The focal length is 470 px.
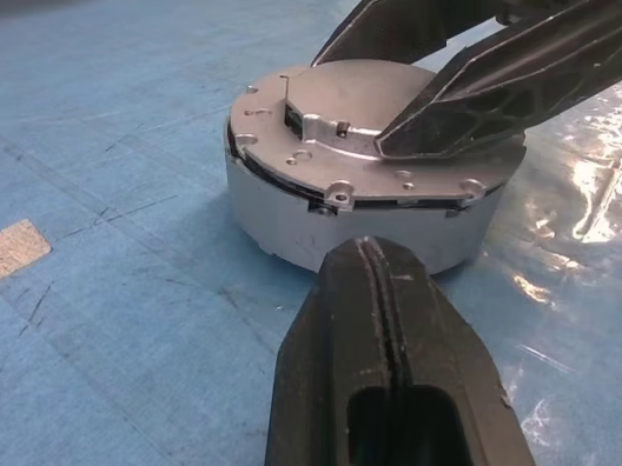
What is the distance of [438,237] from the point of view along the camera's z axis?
0.125 metres

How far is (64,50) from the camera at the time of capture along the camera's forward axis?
0.304 metres

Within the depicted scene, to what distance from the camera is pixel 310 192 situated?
11.9 cm

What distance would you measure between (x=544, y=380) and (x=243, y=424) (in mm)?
76

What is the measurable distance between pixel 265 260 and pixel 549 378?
0.087 metres

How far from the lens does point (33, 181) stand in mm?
183

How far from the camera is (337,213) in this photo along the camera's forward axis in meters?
0.117

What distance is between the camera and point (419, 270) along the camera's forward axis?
0.258ft

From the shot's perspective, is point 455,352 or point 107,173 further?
point 107,173

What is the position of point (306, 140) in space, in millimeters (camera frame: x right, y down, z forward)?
(-1, -26, 130)

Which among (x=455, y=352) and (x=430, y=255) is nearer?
(x=455, y=352)

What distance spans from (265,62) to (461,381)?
0.275 metres

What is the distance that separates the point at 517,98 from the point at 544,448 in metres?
0.082

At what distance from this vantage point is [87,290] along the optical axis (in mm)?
139

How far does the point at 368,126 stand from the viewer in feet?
0.404

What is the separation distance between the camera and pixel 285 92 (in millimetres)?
153

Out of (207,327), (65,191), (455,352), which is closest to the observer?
(455,352)

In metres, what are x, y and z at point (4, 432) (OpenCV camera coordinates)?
(-0.069, 0.045, 0.104)

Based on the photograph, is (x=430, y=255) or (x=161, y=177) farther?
(x=161, y=177)

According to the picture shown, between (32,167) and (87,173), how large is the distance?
0.080ft

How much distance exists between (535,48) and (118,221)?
13.9 centimetres

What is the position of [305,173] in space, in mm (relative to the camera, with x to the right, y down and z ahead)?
(-1, -15, 119)

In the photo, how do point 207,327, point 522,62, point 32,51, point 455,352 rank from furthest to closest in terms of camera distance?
point 32,51 > point 207,327 > point 522,62 > point 455,352
